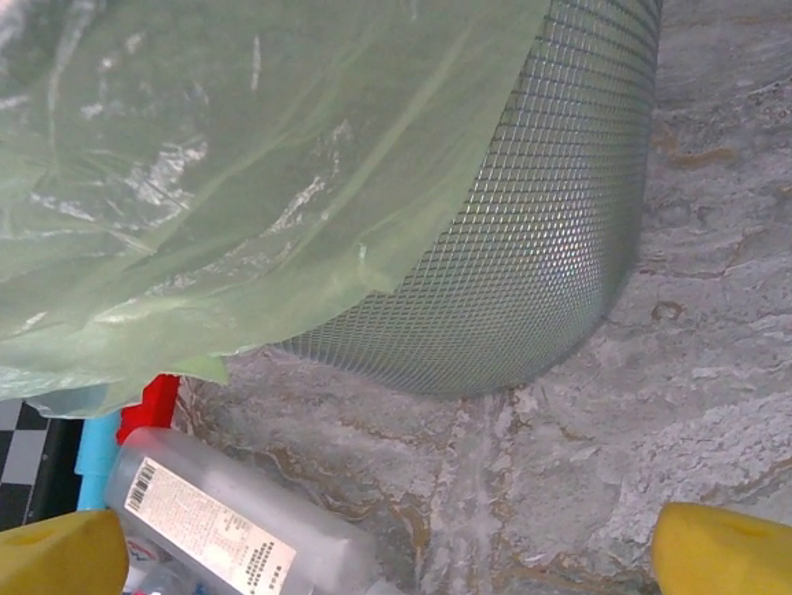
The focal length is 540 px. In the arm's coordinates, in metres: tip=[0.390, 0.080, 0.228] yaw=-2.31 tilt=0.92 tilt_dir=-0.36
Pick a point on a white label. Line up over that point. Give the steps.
White label: pixel (218, 536)
Going straight down, the gripper lands at: (573, 542)
Offset right in the picture ≈ -0.174 m
Offset up in the picture ≈ 0.005 m
Picture right, in the arm's axes = (cos(yaw), sin(yaw)) = (cos(-2.31), sin(-2.31)) = (-0.674, -0.739)
Picture up, in the arm's axes = (-sin(yaw), cos(yaw)) = (0.739, -0.674)
Move = offset right × picture right + offset up × picture up = -0.174 × (-0.674, -0.739) + 0.005 × (0.739, -0.674) = (0.121, 0.125) m
Goal = tip + move = (0.390, 0.080) + (0.121, 0.125) = (0.511, 0.205) m
Distance to move = √(0.121² + 0.125²) = 0.174 m
Lined up to begin with (within 0.02 m)? 0.174 ≥ 0.02, so no
